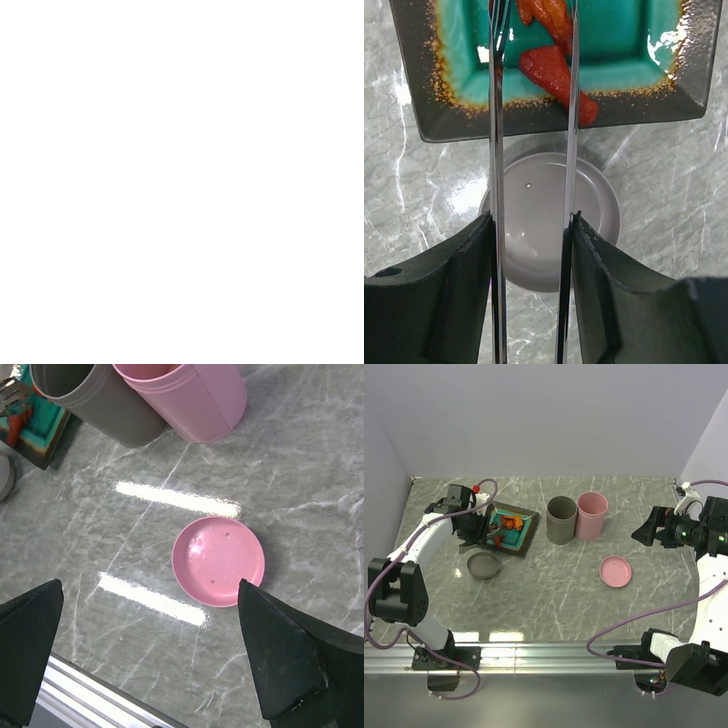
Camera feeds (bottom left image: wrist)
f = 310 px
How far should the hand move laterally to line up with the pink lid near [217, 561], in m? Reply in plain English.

For the fingers to line up with the pink lid near [217, 561], the hand should shift 0.078 m to the right.

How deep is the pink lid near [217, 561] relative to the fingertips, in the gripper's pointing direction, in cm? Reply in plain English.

Only counting the approach direction, the pink lid near [217, 561] is forward of the fingertip plane by 15.5 cm.

